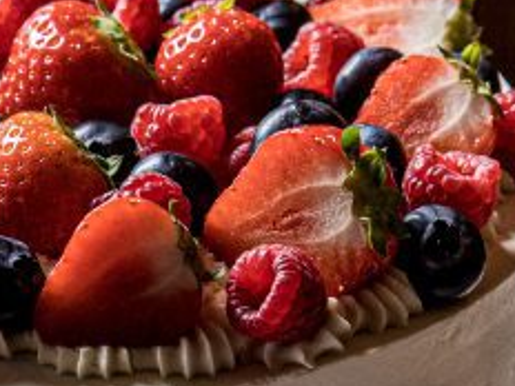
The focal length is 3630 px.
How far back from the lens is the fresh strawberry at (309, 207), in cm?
74.4
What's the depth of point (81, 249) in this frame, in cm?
72.8
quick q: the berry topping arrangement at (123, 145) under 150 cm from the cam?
Yes.
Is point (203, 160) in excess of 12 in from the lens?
Yes.
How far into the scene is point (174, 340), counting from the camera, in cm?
72.8
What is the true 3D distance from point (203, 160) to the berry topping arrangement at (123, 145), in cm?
1.8
